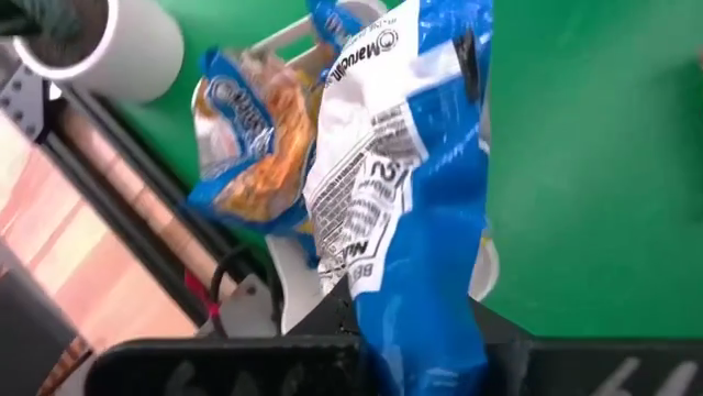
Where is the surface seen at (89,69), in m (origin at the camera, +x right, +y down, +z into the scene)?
(-0.195, -0.097, 0.259)

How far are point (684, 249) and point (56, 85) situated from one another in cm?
53.9

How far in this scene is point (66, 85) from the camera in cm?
32.7

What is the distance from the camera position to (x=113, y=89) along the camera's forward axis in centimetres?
28.9

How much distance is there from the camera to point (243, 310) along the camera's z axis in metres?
0.283

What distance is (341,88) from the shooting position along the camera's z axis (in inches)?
3.38

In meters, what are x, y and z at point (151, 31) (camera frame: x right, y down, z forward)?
(-0.166, -0.138, 0.287)

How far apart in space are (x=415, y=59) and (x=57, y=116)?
15.98 inches

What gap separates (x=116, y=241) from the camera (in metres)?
0.337

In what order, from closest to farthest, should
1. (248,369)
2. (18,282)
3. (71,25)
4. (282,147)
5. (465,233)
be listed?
(248,369) → (465,233) → (282,147) → (71,25) → (18,282)

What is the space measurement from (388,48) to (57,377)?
0.465 meters

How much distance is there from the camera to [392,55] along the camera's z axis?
7.1cm

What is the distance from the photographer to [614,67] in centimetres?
26.1

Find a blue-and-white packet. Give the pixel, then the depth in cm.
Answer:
(405, 208), 6.2 cm

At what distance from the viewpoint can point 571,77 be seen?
266 millimetres

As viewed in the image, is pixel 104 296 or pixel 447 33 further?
pixel 104 296

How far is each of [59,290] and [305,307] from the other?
0.284 metres

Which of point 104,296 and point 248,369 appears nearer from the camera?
point 248,369
